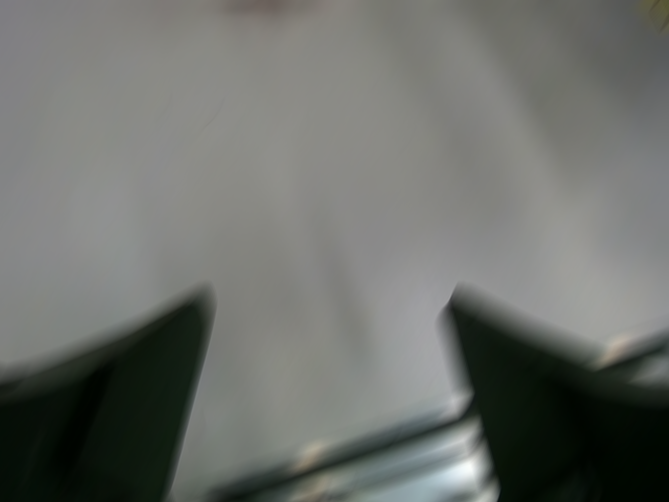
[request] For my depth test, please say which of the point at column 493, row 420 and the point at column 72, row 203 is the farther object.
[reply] the point at column 72, row 203
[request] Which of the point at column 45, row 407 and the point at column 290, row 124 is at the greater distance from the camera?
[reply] the point at column 290, row 124
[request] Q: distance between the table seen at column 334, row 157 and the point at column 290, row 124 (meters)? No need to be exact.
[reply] 0.05 meters
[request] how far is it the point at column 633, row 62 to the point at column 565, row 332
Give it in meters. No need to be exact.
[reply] 0.24 meters
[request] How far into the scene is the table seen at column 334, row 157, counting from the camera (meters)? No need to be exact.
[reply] 0.35 meters
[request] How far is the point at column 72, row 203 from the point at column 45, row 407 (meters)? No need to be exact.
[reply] 0.36 meters
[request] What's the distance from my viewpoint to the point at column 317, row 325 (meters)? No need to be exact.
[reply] 0.33 meters
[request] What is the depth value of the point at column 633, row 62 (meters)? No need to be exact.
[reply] 0.35 meters
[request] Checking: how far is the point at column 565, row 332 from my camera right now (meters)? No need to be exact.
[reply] 0.32 meters
